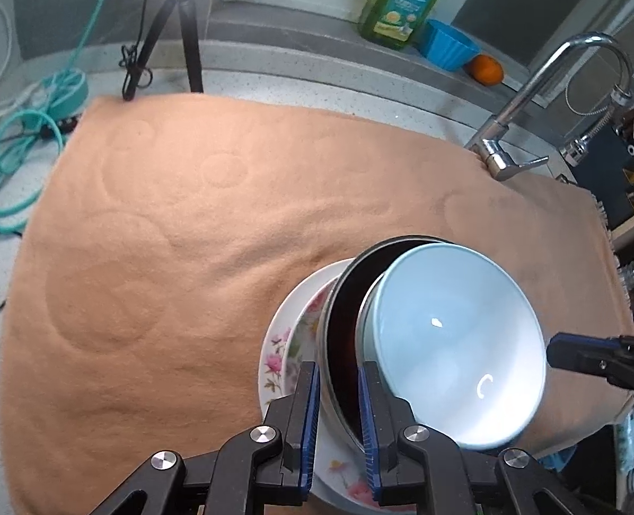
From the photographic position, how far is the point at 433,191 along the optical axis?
36.8 cm

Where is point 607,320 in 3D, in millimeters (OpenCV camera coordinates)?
(500, 96, 387)

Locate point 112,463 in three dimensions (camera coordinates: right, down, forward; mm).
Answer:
(-146, 136, 158)

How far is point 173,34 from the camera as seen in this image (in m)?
0.375

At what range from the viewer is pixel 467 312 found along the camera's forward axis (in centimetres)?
16.9

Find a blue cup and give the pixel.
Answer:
[451, 49]

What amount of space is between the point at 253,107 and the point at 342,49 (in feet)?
0.683

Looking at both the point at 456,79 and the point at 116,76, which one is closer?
the point at 116,76

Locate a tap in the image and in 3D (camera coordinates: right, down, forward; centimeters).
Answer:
[501, 165], at (26.5, -14.0, 40.6)

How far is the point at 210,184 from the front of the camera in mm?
284

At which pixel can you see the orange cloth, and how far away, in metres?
[186,253], 0.246 metres

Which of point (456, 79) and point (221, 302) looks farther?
point (456, 79)

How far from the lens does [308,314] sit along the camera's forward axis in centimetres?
19.7

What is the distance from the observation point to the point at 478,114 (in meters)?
0.545

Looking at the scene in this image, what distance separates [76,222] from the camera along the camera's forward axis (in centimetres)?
22.8

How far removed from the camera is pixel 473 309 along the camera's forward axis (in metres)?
0.168

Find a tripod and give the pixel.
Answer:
(157, 26)

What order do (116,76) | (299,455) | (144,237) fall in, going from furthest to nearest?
(116,76)
(144,237)
(299,455)

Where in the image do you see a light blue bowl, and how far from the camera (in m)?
(451,338), 0.166 m

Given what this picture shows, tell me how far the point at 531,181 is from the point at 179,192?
21.25 inches

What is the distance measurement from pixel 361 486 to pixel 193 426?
11.8 centimetres

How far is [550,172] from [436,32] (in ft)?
1.440

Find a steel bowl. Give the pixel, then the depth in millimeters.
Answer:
(343, 327), 145 millimeters
